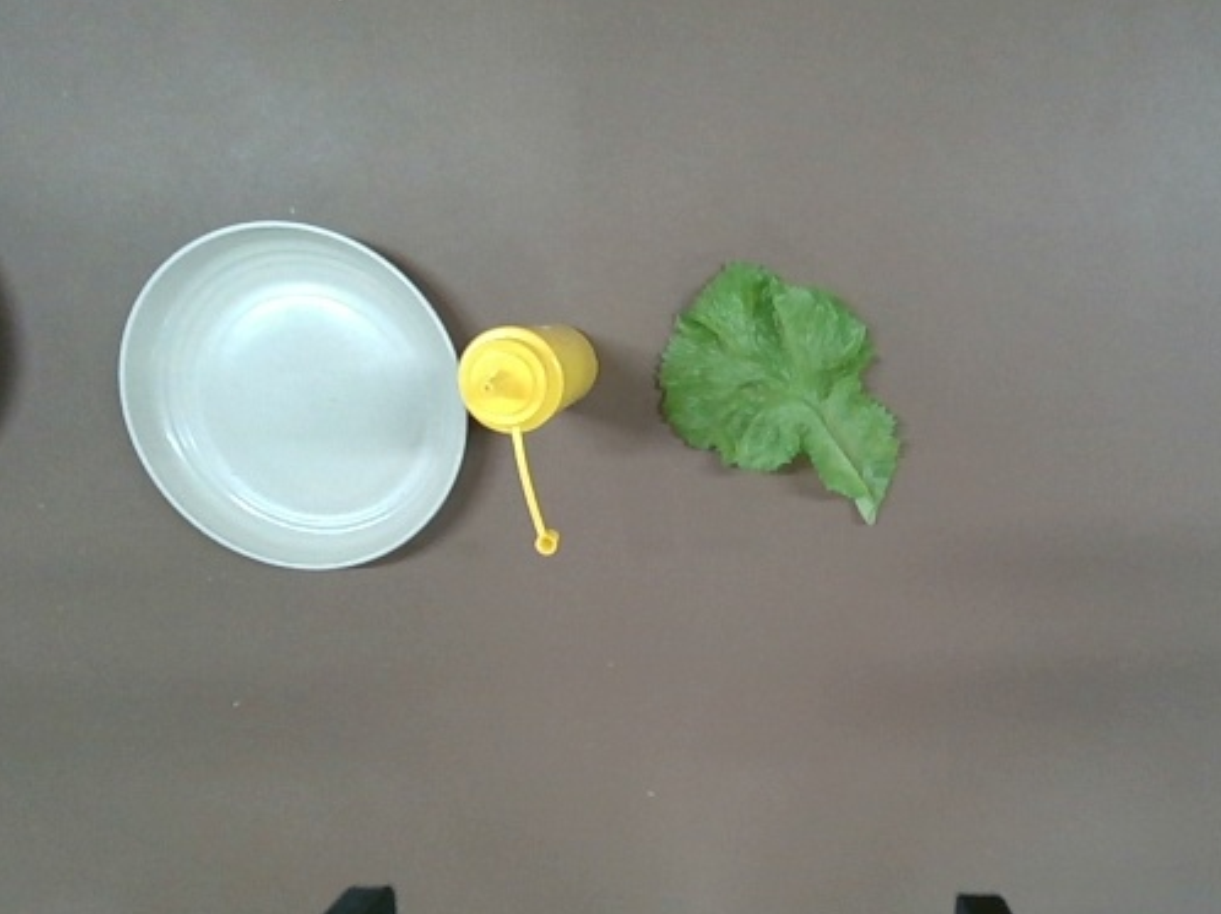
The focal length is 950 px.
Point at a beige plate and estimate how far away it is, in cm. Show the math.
Pixel: (295, 395)
Endpoints: (259, 220), (322, 570)
Size in pixels = √((322 − 259)² + (570 − 220)²) = 356 px
Real size ≈ 20.1 cm
Depth = focal length × real size ÷ size in pixels = 950 × 20.1 ÷ 356 = 53.6 cm
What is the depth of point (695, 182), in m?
0.535
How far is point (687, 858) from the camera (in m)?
0.652
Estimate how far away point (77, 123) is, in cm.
52.3
